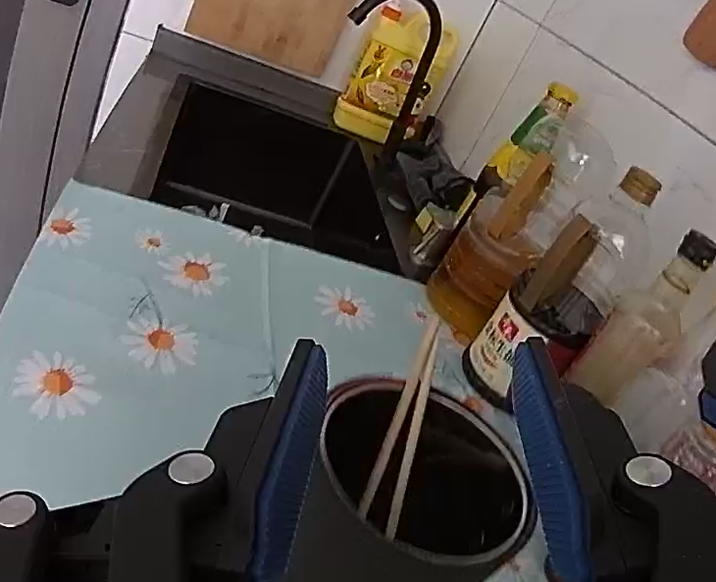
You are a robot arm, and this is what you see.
Tell me the distance from the viewpoint to the surface at 121,399. I need it in centimeters. -> 40.1 centimetres
Determine whether the surface at 131,217 or the surface at 406,151 is closer to the camera. -> The surface at 131,217
Check whether the distance from the camera to the surface at 496,17 is below 60 centimetres. Answer yes or no. -> No
In the actual world, the surface at 543,297 is how far from the surface at 307,324 in centimeters? -> 21.6 centimetres
Need depth of the surface at 543,297 from the camera. I need it in centimeters. -> 52.7 centimetres
